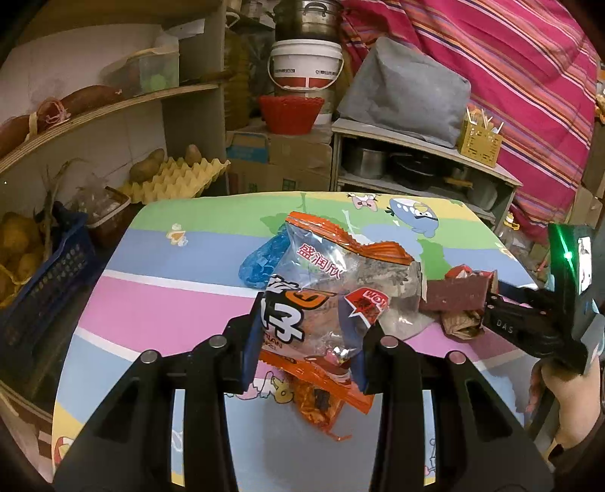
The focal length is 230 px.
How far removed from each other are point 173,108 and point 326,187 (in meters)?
0.606

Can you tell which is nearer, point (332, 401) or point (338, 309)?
point (338, 309)

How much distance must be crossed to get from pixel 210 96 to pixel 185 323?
67.2cm

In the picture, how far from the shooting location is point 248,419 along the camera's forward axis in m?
0.146

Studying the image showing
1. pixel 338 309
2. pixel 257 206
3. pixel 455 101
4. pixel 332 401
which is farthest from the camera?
pixel 455 101

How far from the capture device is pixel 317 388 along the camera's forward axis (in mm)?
163

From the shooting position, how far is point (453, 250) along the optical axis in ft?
1.081

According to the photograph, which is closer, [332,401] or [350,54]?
[332,401]

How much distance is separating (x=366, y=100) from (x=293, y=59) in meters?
0.332

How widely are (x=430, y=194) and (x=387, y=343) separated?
0.905m

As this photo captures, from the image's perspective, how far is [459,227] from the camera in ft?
1.258

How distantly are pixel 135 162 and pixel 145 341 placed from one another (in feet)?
2.221

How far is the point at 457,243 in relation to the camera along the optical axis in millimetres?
344

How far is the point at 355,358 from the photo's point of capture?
0.079 metres

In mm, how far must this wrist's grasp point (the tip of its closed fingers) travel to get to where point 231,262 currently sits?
183

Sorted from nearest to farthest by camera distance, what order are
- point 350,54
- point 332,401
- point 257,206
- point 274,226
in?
point 332,401 < point 274,226 < point 257,206 < point 350,54

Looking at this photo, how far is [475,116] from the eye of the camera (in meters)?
0.598

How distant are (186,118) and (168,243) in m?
0.572

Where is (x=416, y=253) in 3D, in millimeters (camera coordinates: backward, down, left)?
(-320, 18, -170)

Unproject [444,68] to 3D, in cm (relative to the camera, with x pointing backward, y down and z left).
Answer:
(-54.2, -61.7, -51.0)

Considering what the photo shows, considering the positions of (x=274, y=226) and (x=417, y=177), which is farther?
(x=417, y=177)

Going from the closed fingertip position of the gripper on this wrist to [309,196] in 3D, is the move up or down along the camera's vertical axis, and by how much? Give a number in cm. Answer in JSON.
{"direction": "up", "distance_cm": 11.3}

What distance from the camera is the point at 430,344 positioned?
0.667ft

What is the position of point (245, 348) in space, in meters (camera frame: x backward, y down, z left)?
(-0.075, 0.038, 0.020)

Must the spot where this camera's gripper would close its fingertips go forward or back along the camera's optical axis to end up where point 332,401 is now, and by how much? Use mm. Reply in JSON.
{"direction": "forward", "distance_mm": 22}

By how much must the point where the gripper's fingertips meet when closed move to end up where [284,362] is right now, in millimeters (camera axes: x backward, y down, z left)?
(25, 26, 9)

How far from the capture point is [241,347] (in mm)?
75
